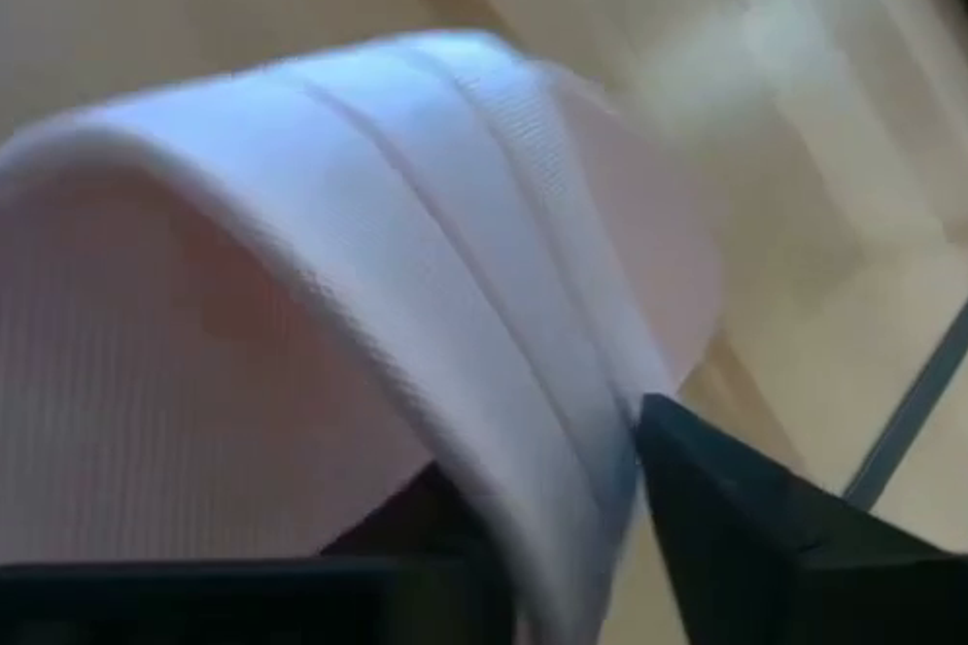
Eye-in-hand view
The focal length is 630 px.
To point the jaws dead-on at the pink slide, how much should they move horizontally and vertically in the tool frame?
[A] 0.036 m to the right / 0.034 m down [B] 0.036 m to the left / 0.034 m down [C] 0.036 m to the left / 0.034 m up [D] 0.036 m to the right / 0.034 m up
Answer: [C] 0.036 m to the left / 0.034 m up
